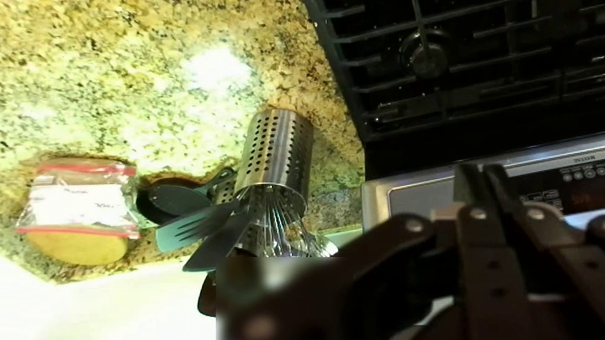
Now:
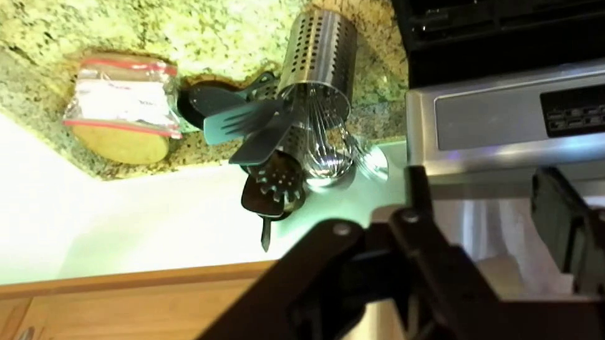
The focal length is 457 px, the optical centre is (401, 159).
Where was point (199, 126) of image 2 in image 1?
[157, 224]
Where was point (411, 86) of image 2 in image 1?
[367, 176]
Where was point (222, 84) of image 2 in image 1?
[182, 181]
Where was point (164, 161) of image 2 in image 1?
[122, 260]
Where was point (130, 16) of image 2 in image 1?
[88, 123]
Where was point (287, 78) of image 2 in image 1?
[242, 179]
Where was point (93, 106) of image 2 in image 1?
[48, 212]
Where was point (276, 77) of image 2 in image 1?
[235, 172]
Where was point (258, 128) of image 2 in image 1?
[214, 231]
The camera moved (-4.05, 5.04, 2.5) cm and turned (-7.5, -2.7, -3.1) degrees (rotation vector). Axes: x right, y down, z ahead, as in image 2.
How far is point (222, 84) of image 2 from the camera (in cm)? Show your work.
Same point in image 1: (182, 181)
Lens distortion: small
With the camera's turn undone = (182, 181) rotated by (7.5, 2.7, 3.1) degrees = (208, 110)
Shift in y = 110 - 84 = 26 px
Pixels from centre = 110 - 159 = -49 px
Depth = (focal length × move down - pixels from centre × move ahead) / shift = (457 × 5.04 - (-49) × 2.5) / 26 = (2303.28 - (-122.5)) / 26 = 2425.78 / 26 = 93.3 cm
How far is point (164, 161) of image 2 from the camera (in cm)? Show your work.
Same point in image 1: (122, 260)
Lens distortion: small
With the camera's turn undone = (122, 260) rotated by (7.5, 2.7, 3.1) degrees = (152, 183)
Shift in y = 183 - 161 = 22 px
Pixels from centre = 183 - 159 = 24 px
Depth = (focal length × move down - pixels from centre × move ahead) / shift = (457 × 5.04 - 24 × 2.5) / 22 = (2303.28 - 60) / 22 = 2243.28 / 22 = 102.0 cm
